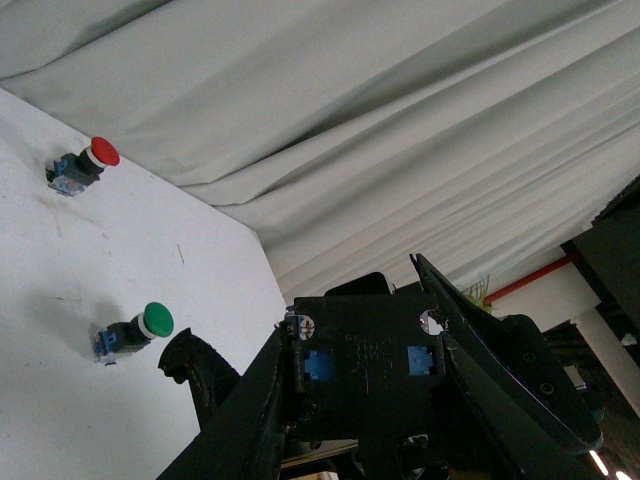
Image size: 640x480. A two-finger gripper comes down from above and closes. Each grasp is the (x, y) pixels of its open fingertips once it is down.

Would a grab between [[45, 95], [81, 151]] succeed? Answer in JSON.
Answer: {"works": false, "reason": "finger_hits_object"}

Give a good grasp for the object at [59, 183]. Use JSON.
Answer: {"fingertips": [[68, 151], [107, 175]]}

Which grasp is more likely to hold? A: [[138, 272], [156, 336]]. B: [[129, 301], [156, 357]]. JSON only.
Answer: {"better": "B", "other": "finger_hits_object"}

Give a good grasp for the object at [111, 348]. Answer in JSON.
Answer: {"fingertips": [[123, 305], [152, 356]]}

